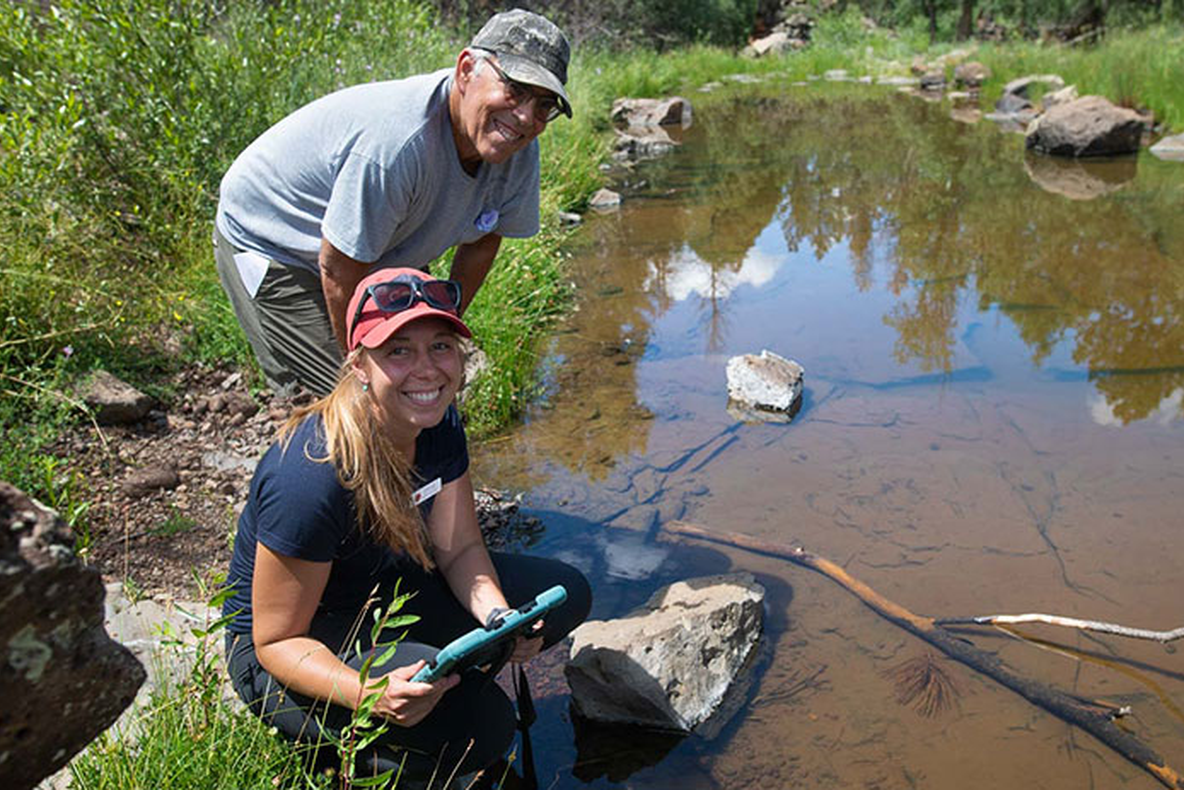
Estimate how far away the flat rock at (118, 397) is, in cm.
375.8
